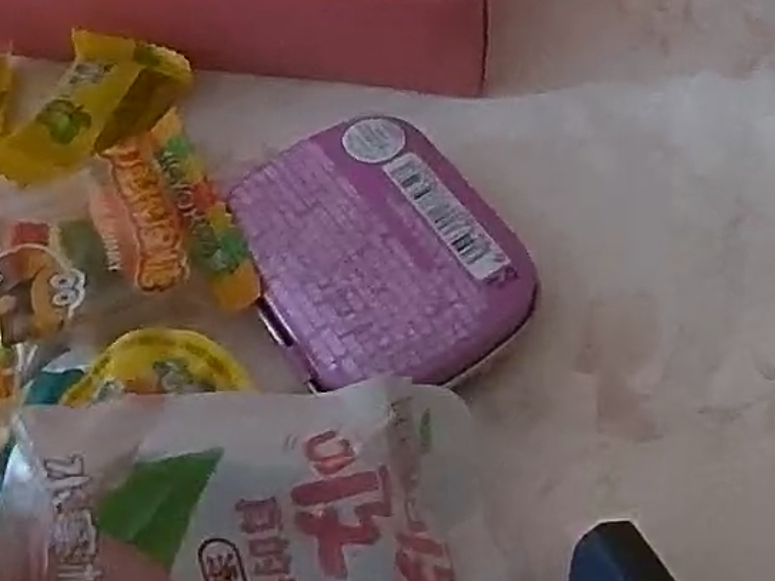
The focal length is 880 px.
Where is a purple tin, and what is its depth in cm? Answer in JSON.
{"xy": [390, 269], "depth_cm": 15.8}
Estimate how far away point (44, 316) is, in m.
0.158
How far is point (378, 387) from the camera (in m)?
0.124
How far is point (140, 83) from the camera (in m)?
0.194
